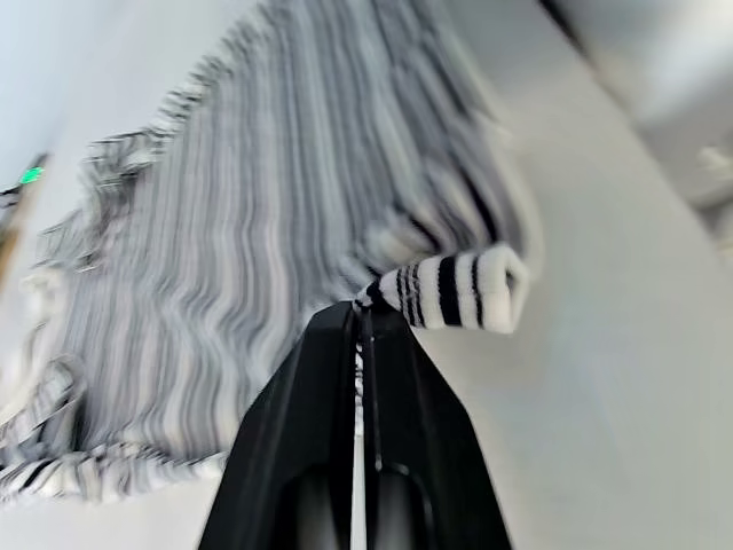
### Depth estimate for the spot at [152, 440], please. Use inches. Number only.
7.7

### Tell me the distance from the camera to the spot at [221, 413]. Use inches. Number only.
6.7

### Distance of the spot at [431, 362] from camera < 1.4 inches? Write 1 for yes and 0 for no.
0

